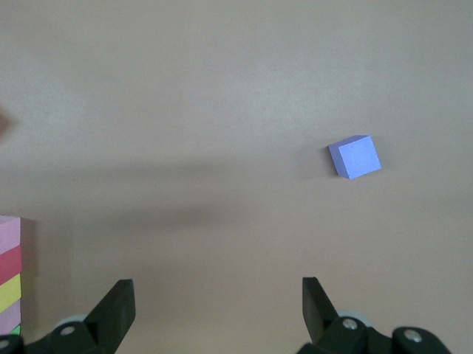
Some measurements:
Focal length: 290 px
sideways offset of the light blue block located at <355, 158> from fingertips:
Right: 0.22m.
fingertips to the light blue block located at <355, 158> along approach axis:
0.34m.
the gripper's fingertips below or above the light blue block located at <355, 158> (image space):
Below.
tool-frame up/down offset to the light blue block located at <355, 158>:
Up: 0.05m.
